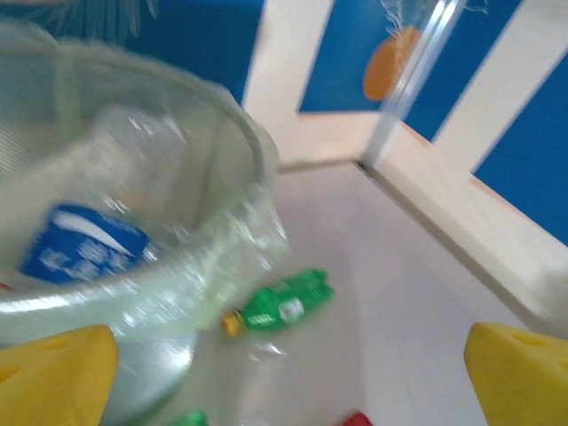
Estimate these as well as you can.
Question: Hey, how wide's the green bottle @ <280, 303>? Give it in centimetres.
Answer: Roughly 5.5 cm

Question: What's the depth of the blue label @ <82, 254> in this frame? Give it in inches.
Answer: Roughly 7.5 in

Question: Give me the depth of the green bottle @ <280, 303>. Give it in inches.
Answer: Roughly 17.3 in

